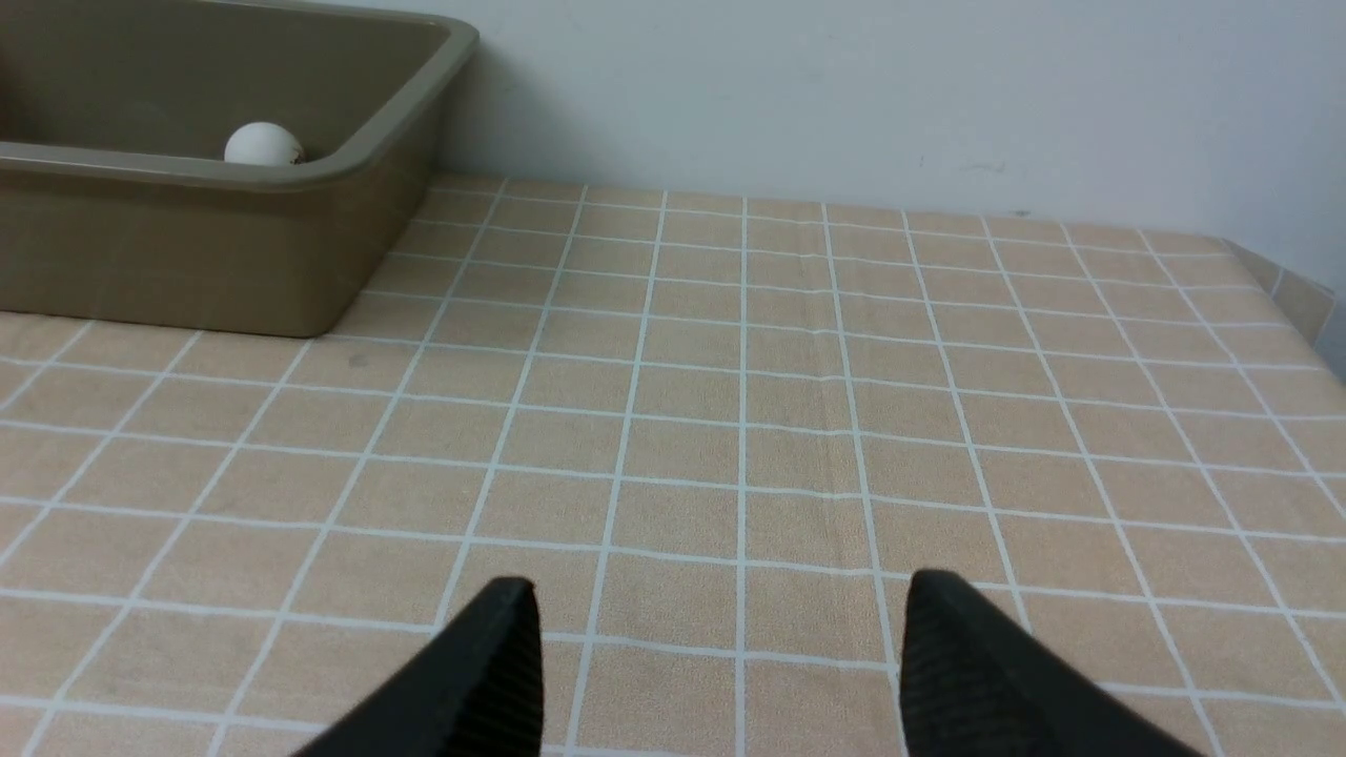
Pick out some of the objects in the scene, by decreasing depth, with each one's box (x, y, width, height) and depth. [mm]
1. white ball: [224, 122, 81, 44]; 504 mm
2. brown plastic bin: [0, 0, 477, 336]; 362 mm

